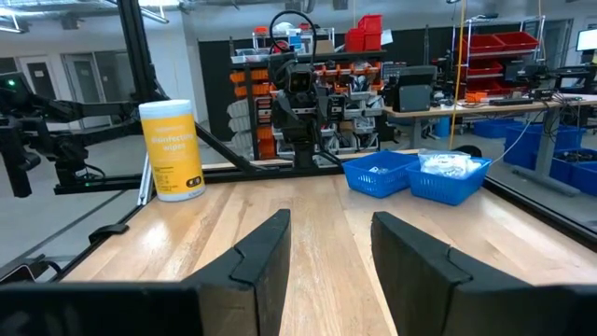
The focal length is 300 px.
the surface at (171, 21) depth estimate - 479cm.
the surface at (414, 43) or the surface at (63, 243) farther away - The surface at (414, 43).
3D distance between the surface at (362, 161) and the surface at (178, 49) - 508cm.
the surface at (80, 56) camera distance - 511cm.
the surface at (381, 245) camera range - 9cm.
